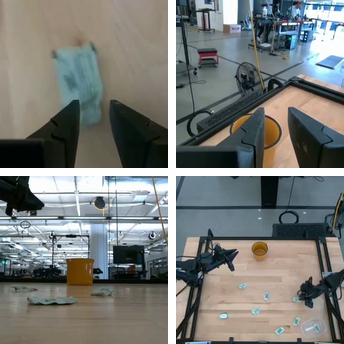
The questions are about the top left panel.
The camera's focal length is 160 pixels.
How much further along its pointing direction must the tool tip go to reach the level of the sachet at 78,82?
15 mm.
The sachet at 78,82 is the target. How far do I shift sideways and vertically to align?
Left by 10 mm, up by 10 mm.
